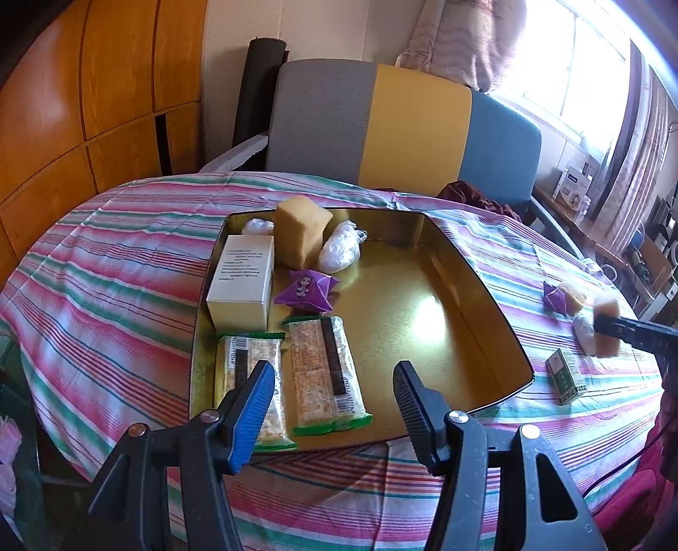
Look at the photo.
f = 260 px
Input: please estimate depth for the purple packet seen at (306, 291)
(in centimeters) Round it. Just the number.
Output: 25
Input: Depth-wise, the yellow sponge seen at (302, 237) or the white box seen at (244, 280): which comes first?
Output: white box
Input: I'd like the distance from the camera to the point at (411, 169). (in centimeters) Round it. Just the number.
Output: 88
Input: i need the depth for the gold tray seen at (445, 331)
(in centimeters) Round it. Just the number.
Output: 27
